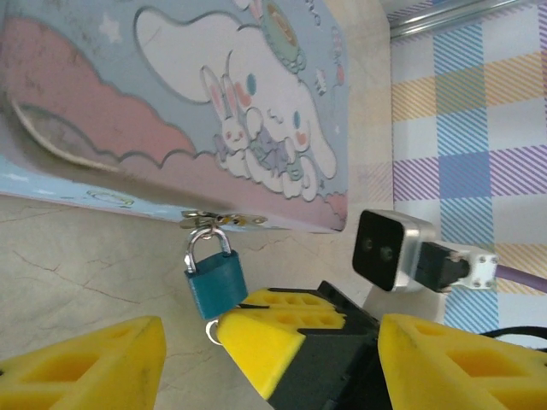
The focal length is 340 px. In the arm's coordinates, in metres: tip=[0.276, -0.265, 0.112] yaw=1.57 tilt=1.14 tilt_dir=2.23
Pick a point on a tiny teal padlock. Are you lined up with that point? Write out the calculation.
Tiny teal padlock: pixel (215, 278)
Going straight down, the gripper lands at: (77, 306)
Gap right in the image ≈ 0.030 m
Gap up in the image ≈ 0.012 m
Image right, in the arm's axes = (cos(yaw), sin(yaw)) = (cos(1.57), sin(1.57)) = (0.001, 1.000)
Image up, in the arm's axes = (-sin(yaw), cos(yaw)) = (-1.000, 0.001)
Move = gap right × image right + gap up × image up = 0.030 × (0.001, 1.000) + 0.012 × (-1.000, 0.001) = (-0.012, 0.030) m
New position = tip + move = (0.276, -0.265) + (-0.012, 0.030) = (0.264, -0.235) m
Length of the move = √((-0.012)² + 0.030²) = 0.032 m
Lined up (within 0.02 m)? 0.032 ≥ 0.02, so no
